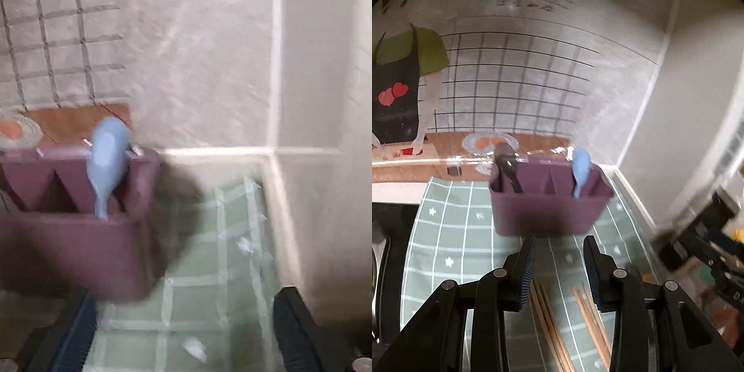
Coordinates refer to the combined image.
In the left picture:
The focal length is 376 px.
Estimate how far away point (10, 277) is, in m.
0.315
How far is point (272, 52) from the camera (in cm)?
33.4
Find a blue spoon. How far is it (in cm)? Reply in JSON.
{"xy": [106, 154], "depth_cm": 30.3}
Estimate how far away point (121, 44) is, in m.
0.337
